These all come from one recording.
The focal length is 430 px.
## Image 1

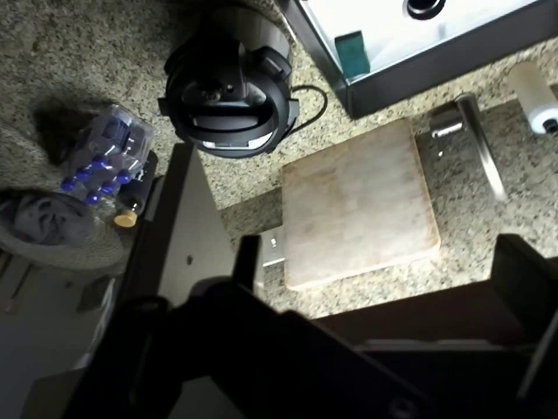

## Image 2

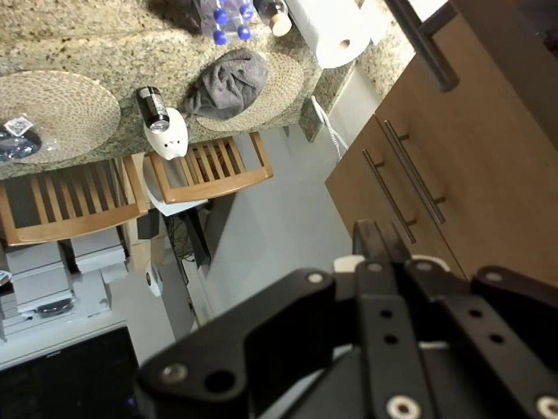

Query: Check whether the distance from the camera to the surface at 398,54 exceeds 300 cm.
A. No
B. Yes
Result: A
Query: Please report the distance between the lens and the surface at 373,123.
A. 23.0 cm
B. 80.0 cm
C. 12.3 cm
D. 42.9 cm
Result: B
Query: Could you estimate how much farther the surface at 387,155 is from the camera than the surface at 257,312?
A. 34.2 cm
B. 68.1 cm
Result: B
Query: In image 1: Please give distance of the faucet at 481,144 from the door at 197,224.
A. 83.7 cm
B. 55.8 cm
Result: B
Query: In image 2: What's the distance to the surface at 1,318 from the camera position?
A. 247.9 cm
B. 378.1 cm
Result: B
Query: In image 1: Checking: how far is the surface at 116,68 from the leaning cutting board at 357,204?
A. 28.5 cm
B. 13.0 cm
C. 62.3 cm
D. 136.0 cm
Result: C
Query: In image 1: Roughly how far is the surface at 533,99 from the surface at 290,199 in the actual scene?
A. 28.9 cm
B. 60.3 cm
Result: B
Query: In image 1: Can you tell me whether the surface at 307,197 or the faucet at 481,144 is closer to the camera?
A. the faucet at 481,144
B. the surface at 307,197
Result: A
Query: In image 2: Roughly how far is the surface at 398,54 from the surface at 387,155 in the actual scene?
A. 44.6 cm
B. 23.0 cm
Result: A
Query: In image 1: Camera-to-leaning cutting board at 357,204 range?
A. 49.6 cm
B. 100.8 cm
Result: B
